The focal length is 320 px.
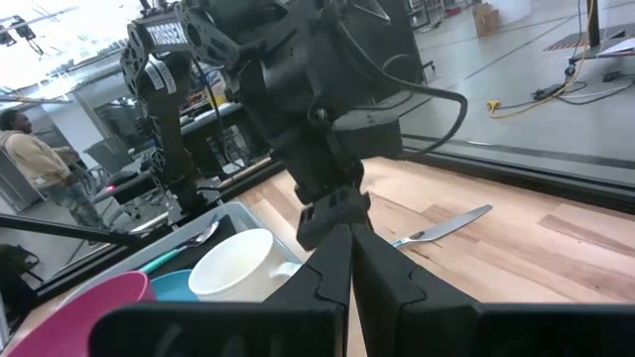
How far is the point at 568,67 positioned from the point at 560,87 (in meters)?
0.347

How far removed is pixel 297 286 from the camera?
6.4 centimetres

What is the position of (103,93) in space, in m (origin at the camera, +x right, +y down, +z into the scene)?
(-2.889, -1.159, 4.292)

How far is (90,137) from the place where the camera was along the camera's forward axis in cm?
418.4

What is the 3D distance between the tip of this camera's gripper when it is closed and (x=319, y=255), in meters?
0.031

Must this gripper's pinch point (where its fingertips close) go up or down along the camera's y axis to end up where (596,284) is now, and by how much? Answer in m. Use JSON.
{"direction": "down", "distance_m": 0.061}

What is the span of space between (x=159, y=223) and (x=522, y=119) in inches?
110.23

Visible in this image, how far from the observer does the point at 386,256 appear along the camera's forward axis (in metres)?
0.079

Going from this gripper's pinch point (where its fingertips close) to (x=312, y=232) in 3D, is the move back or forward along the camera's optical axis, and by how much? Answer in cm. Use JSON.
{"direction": "forward", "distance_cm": 13.3}

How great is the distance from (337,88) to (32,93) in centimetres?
534.1

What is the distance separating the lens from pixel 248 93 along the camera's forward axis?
0.258 m

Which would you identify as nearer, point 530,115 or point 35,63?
point 530,115

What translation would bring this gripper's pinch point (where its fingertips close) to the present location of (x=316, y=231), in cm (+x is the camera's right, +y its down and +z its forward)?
(-1.2, 2.0, 13.3)

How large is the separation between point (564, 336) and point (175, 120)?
1.904 feet

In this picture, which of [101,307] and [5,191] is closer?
[101,307]

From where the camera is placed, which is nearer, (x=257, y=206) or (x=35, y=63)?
(x=257, y=206)

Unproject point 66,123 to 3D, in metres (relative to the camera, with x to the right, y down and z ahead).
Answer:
(-3.184, -0.713, 4.033)

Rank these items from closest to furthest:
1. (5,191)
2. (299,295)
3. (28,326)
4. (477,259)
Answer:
(299,295)
(477,259)
(28,326)
(5,191)

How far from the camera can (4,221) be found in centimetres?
61.6

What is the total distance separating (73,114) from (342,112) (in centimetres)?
501.3

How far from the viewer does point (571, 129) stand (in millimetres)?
2177

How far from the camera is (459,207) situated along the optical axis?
0.390 metres

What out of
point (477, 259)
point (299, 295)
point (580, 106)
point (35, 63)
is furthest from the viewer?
point (35, 63)

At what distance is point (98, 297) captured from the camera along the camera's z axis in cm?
33.9

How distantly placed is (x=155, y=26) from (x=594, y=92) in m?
3.100

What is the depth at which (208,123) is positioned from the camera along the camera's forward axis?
1258 mm

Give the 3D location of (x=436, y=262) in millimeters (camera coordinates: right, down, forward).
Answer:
(120, 84, 327)
